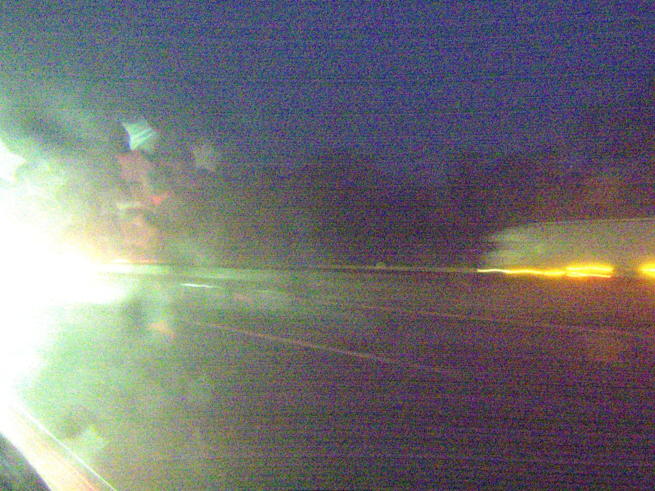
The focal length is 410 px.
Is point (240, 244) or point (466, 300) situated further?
point (240, 244)

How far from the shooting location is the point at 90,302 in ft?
39.6

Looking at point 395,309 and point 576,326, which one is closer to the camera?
point 576,326

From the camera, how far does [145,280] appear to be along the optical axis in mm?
19812

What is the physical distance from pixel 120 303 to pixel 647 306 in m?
12.6

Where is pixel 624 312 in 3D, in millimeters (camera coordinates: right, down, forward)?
(5556, 1218, 7666)

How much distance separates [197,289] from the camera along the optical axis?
1605 cm

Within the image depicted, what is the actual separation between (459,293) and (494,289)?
2.69 feet

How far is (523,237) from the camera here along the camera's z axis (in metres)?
27.8

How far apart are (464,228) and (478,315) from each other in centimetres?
5099

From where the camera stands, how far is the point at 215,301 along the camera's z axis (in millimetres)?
11887

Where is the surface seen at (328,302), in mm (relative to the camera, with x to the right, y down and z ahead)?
(13, 1543, 11364)

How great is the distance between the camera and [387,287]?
11167 millimetres

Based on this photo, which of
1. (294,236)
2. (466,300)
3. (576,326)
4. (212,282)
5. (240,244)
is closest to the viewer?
(576,326)

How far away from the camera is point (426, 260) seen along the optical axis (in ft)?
164

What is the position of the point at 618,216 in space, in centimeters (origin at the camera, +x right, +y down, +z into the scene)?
(1740, -171, 2450)

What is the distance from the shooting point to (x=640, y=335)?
6.89m

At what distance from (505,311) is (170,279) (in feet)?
47.1

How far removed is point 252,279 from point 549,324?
988 centimetres

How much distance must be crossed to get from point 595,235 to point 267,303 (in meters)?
23.1

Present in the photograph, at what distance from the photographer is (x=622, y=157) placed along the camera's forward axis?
38747 millimetres

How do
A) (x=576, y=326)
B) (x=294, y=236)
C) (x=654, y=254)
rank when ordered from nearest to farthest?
(x=576, y=326) → (x=654, y=254) → (x=294, y=236)

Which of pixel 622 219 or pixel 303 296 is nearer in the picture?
pixel 303 296
